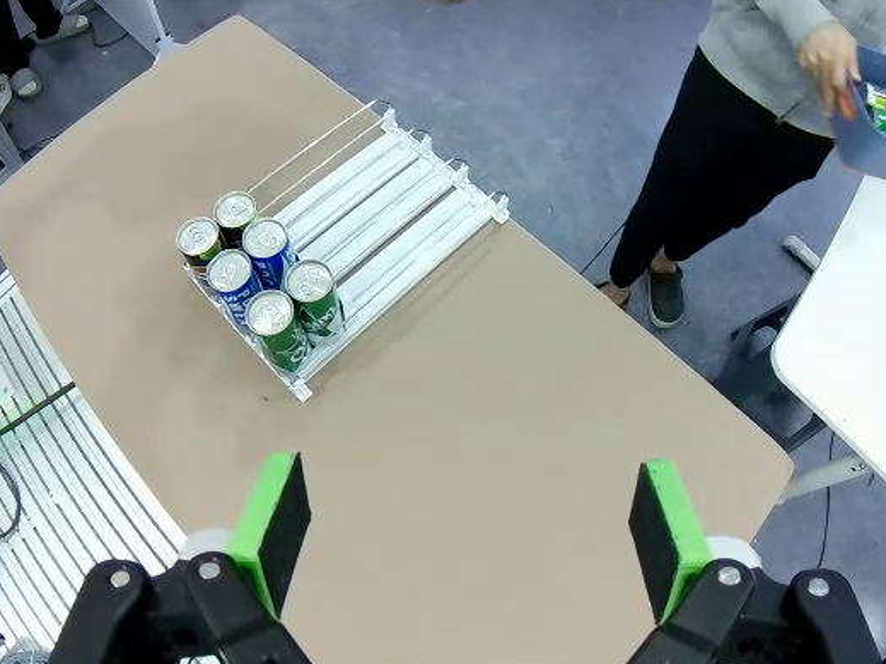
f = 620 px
1. Would a 3.7 inches gap between the fingers be too small for the green can at pixel column 268, row 314?
(A) No
(B) Yes
A
2. Which 3D move takes the blue Pocari Sweat can at pixel column 231, row 277 to the green can at pixel column 268, row 314, stated as camera left/right, up/down and forward/back distances?
(A) right 2 inches / down 2 inches / back 1 inch
(B) right 2 inches / up 2 inches / back 1 inch
(C) left 2 inches / down 2 inches / back 1 inch
(D) left 2 inches / up 2 inches / back 1 inch
A
